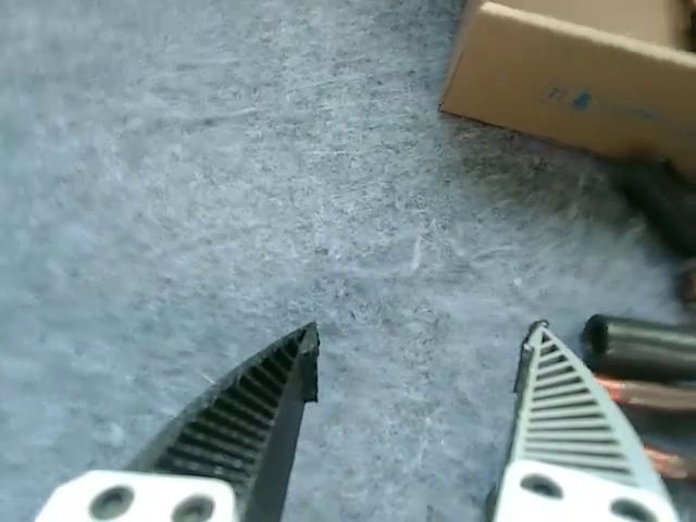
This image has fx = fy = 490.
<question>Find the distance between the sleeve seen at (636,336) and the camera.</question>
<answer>155 mm</answer>
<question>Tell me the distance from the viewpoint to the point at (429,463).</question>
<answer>153 mm</answer>
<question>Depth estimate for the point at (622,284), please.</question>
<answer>176 mm</answer>
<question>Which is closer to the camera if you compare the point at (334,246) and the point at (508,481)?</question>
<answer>the point at (508,481)</answer>
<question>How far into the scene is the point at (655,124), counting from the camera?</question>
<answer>174 mm</answer>
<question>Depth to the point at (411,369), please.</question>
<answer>163 mm</answer>
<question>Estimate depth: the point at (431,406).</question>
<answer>159 mm</answer>
